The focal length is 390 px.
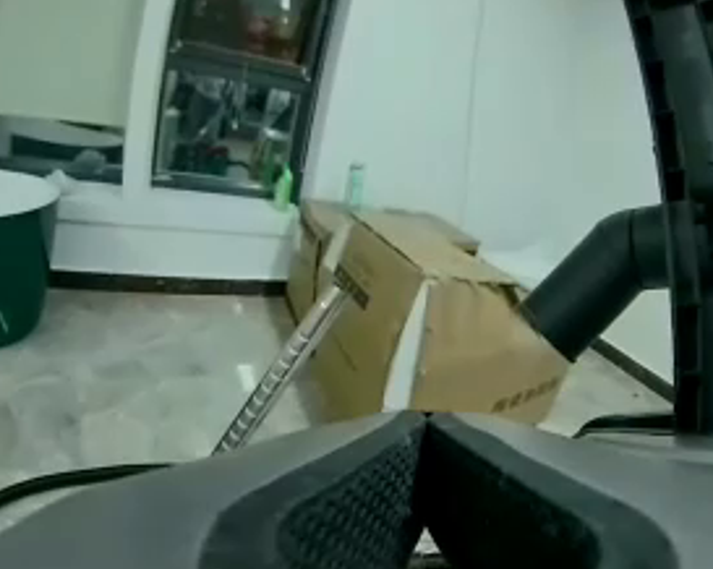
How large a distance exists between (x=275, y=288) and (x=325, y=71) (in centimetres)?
111.3

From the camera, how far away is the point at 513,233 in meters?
2.372

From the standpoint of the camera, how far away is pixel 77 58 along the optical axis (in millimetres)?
1372

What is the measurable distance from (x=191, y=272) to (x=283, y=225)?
0.490 meters

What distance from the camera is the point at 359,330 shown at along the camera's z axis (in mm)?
1096

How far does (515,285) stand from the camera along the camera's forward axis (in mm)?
1061

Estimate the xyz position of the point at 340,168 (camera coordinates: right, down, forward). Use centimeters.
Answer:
(-8.4, -55.4, 184.6)

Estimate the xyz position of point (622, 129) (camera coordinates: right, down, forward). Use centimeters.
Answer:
(148.6, -84.7, 178.5)

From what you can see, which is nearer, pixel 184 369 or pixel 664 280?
pixel 664 280

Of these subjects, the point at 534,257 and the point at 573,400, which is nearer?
the point at 573,400

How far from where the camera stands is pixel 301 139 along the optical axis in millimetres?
2003

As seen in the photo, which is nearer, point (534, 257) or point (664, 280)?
point (664, 280)

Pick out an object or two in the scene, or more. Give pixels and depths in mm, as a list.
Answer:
- thin wand (278, 374): 495 mm

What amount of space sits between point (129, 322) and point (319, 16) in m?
1.690

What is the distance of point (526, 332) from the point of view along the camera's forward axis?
1.122 meters

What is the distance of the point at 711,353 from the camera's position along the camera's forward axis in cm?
11.0

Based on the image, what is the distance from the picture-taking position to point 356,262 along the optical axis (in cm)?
116.3

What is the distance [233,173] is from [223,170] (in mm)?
56
